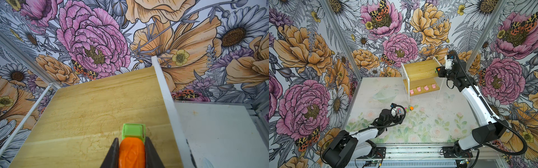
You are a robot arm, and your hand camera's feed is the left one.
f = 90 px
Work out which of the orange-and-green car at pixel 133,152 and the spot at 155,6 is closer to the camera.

orange-and-green car at pixel 133,152

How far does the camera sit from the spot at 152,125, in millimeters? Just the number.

143

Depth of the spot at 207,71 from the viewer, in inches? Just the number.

14.7

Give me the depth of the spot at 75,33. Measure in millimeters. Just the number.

398

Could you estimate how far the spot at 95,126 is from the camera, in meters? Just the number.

0.169

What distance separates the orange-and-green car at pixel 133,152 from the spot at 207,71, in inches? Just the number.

17.1

